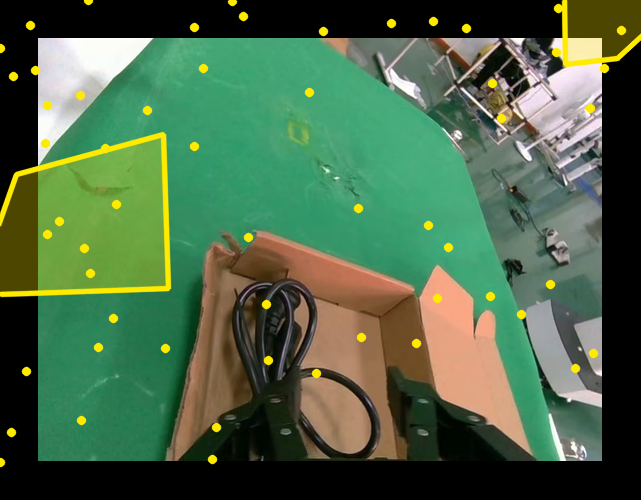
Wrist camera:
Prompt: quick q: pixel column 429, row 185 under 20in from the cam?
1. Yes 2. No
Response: 2.

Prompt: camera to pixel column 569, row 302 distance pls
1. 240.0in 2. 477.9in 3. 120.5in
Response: 3.

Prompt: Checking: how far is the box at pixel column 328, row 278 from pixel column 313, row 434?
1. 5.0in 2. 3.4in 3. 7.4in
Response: 1.

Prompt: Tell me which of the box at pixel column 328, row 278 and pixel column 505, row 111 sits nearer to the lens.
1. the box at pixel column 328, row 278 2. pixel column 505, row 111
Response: 1.

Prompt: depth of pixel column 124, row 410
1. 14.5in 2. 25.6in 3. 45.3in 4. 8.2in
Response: 4.

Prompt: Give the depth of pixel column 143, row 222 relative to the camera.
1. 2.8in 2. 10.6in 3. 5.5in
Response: 2.

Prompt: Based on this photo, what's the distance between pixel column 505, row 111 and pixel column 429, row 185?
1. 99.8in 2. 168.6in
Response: 2.

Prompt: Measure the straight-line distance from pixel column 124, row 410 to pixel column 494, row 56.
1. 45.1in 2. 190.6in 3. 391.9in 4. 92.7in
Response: 2.

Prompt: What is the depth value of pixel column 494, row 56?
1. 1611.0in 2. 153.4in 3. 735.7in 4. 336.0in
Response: 2.

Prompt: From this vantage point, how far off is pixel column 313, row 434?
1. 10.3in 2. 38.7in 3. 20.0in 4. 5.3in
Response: 1.

